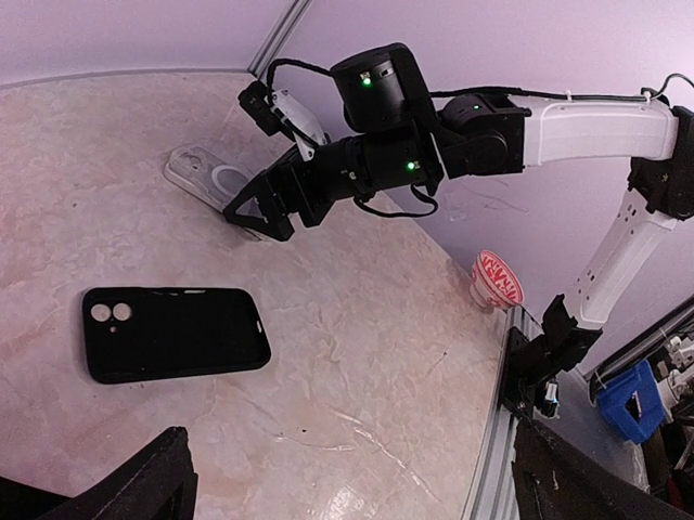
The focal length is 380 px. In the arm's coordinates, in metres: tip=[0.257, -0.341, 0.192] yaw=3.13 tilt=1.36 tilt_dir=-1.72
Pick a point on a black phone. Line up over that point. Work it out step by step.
Black phone: at (145, 335)
Going straight down, the gripper lands: below the picture
Offset right in the picture ≈ -0.068 m
Offset up in the picture ≈ 0.124 m
Picture right, in the arm's axes = (cos(yaw), sin(yaw)) = (cos(3.13), sin(3.13)) = (-1.000, 0.012)
Picture up, in the arm's axes = (-sin(yaw), cos(yaw)) = (-0.012, -1.000)
Move = offset right × picture right + offset up × picture up = -0.068 × (-1.000, 0.012) + 0.124 × (-0.012, -1.000) = (0.067, -0.125) m
Goal = tip + move = (0.257, -0.341) + (0.067, -0.125) = (0.324, -0.466) m
Length of the move = √(0.067² + (-0.125)²) = 0.142 m
Lined up already (within 0.02 m)? 0.142 ≥ 0.02, so no
